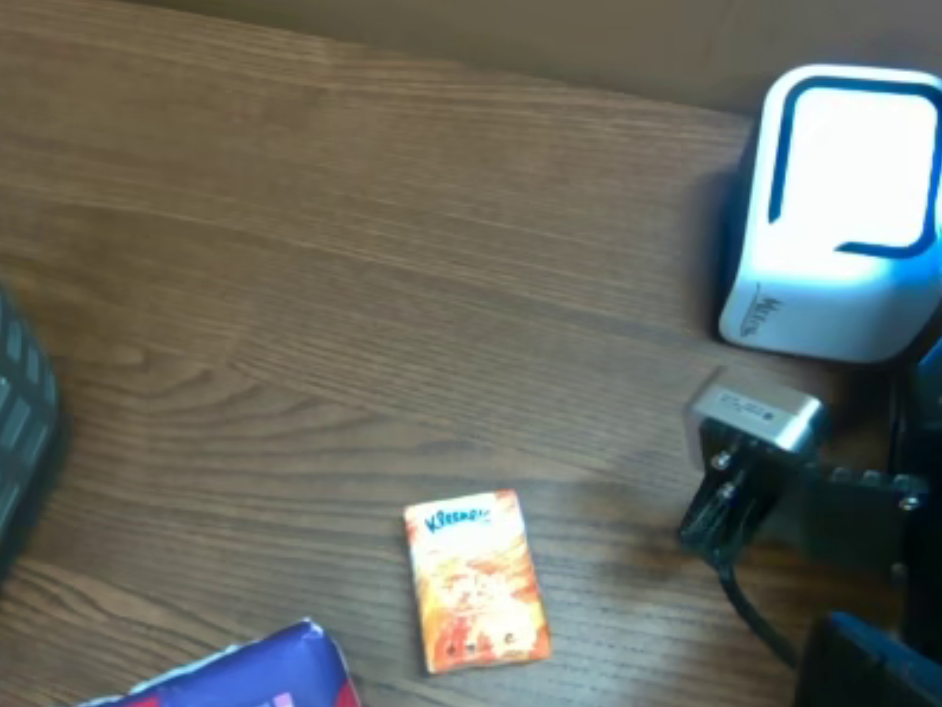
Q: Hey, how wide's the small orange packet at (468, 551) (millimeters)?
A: 53 millimeters
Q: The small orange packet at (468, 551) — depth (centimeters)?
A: 34.3 centimeters
